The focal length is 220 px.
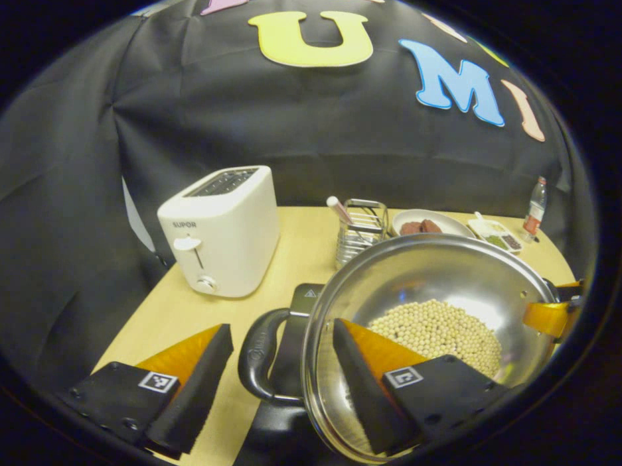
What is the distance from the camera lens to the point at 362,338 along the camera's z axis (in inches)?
4.57

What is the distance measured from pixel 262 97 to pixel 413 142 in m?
0.419

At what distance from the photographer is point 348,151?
0.515 m

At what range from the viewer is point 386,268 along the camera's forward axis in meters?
0.224

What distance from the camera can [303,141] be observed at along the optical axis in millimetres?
498

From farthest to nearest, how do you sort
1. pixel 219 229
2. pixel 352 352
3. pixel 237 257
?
pixel 237 257
pixel 219 229
pixel 352 352

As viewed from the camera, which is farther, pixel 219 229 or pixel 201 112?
pixel 201 112

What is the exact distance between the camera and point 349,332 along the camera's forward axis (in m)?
0.124

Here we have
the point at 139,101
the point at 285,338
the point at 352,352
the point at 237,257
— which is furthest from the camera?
the point at 139,101

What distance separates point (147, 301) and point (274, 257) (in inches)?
9.99

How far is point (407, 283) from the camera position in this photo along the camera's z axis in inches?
9.33

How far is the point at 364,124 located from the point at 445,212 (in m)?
0.376

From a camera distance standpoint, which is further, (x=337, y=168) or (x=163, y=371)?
(x=337, y=168)

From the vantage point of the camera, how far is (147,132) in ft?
1.382

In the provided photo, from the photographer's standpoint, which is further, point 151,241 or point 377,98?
point 151,241

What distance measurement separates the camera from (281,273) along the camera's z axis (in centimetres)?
35.2

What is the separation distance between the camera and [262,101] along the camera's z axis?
0.428m

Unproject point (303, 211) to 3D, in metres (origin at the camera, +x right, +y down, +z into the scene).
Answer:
(-0.020, -0.064, 0.561)

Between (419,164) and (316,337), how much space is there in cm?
57.5

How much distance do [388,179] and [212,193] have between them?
46.1cm

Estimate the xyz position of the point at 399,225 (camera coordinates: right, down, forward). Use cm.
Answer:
(21.7, -2.2, 48.3)

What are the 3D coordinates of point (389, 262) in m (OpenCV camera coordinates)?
(0.088, 0.037, 0.224)

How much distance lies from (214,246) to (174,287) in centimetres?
15.4
